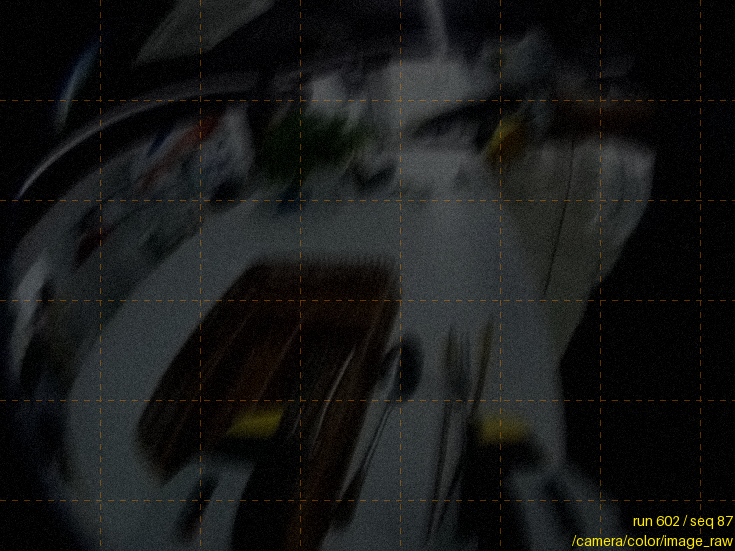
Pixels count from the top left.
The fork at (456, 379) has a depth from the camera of 23 cm.
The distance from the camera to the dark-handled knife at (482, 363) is 24 cm.
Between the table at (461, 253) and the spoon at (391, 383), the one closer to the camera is the spoon.
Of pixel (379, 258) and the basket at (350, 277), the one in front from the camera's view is the basket at (350, 277).
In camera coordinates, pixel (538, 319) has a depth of 27 cm.
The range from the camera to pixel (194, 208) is 196 cm.
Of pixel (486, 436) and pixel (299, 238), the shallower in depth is pixel (486, 436).
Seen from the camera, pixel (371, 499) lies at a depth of 15 cm.
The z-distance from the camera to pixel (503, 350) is 25 cm.
